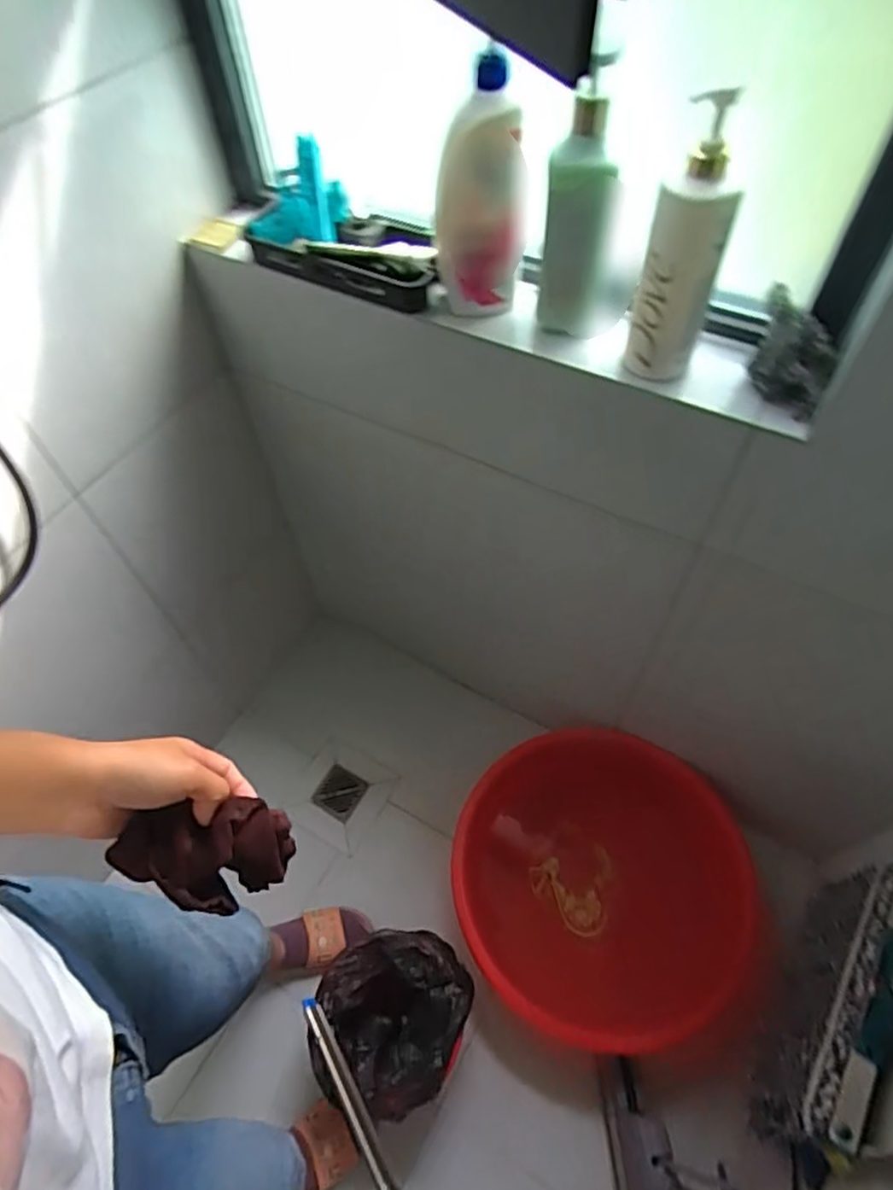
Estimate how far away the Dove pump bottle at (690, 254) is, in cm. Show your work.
Edges: (729, 87), (654, 383)
Physical size ≈ 28.7 cm
Size in pixels = √((729 - 654)² + (383 - 87)²) = 305 px
Focal length ≈ 660 px
Distance = focal length × physical size / size in pixels = 660 × 28.7 / 305 = 62.1 cm
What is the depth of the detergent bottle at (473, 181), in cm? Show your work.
Edges: (489, 45), (477, 318)
Physical size ≈ 28.9 cm
Size in pixels = √((489 - 477)² + (318 - 45)²) = 273 px
Distance = focal length × physical size / size in pixels = 660 × 28.9 / 273 = 69.9 cm
